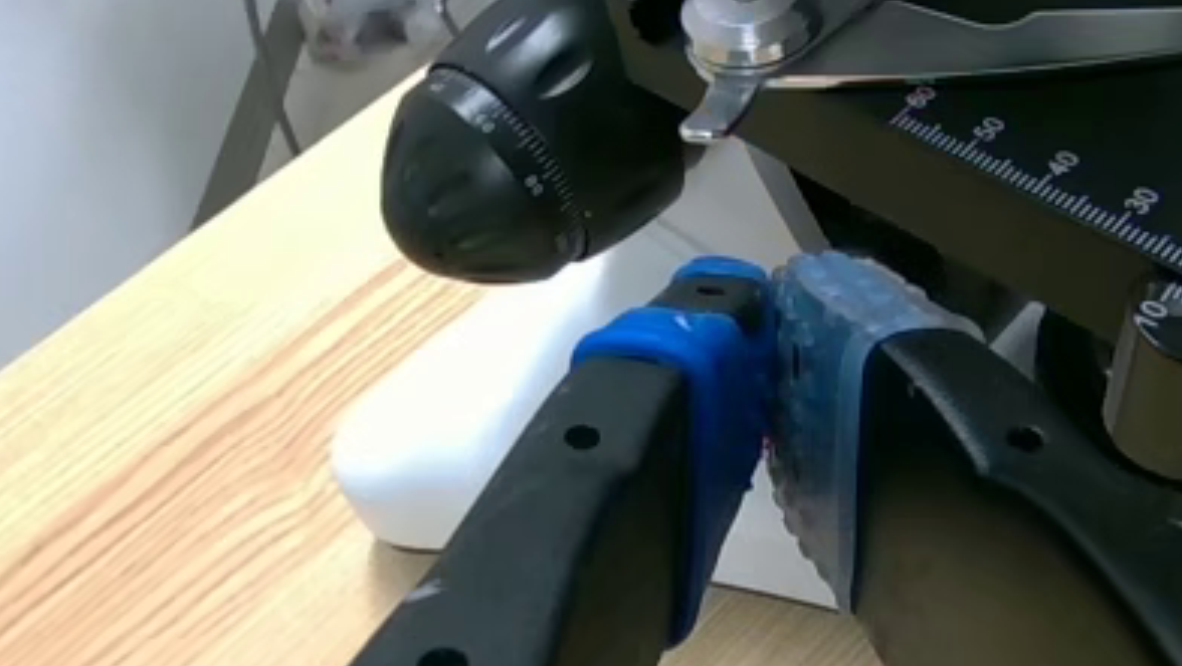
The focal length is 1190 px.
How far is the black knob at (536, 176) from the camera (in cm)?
22.8
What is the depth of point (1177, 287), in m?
0.122
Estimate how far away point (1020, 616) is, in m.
0.087
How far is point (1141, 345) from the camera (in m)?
0.120
